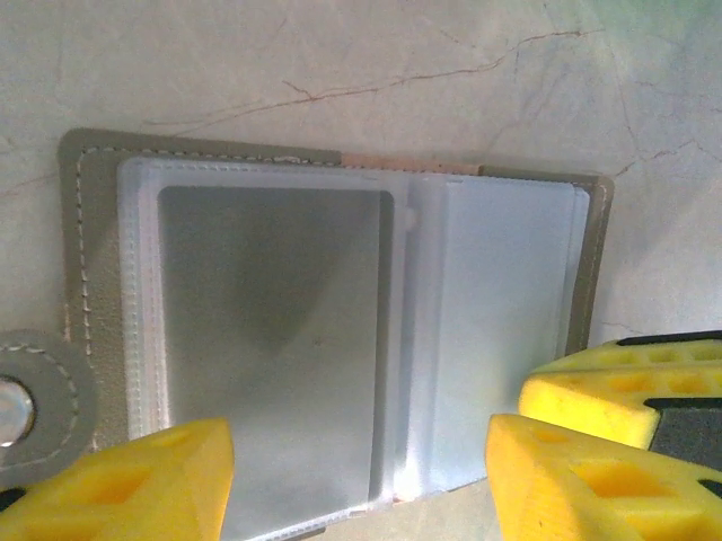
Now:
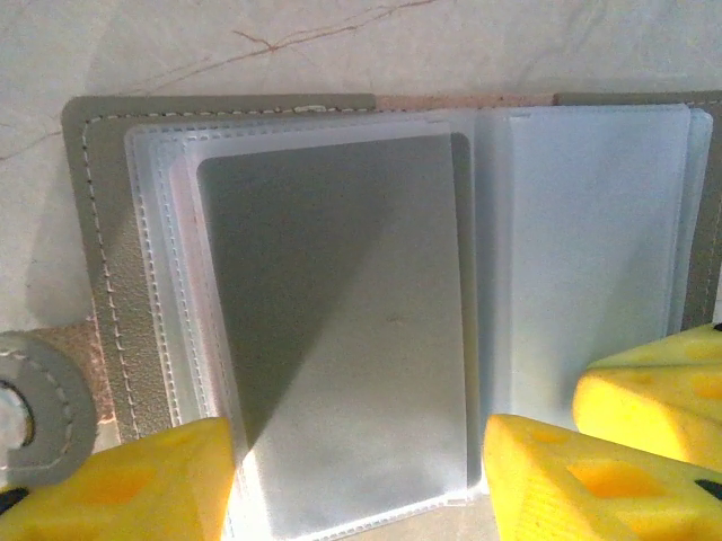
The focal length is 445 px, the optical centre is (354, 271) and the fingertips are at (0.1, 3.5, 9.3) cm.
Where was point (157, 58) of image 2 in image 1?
[220, 96]
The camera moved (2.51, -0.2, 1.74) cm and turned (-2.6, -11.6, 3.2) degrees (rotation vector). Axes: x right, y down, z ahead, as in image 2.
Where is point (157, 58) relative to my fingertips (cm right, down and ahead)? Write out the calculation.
In image 1: (220, 96)
Lens distortion: small
With the camera's turn undone = (220, 96) rotated by (2.6, 11.6, -3.2) degrees = (303, 85)
Shift in x = 303 − 157 = 146 px
Pixels from centre = 303 − 354 = -51 px
Depth = (focal length × move right − pixels from centre × move ahead) ÷ shift = (445 × 2.51 − (-51) × 1.74) ÷ 146 = (1116.95 − (-88.74)) ÷ 146 = 1205.69 ÷ 146 = 8.3 cm
Right of the camera = (x − centre x) × depth ÷ focal length = (157 − 354) × 8.3 ÷ 445 = -3.7 cm
Down from the camera = (y − centre y) × depth ÷ focal length = (58 − 271) × 8.3 ÷ 445 = -4.0 cm
Offset = (right, down, depth) − fingertips = (-3.7, -4.0, 8.3) − (0.1, 3.5, 9.3) = (-3.8, -7.5, -1.0) cm
Between the fingers? no
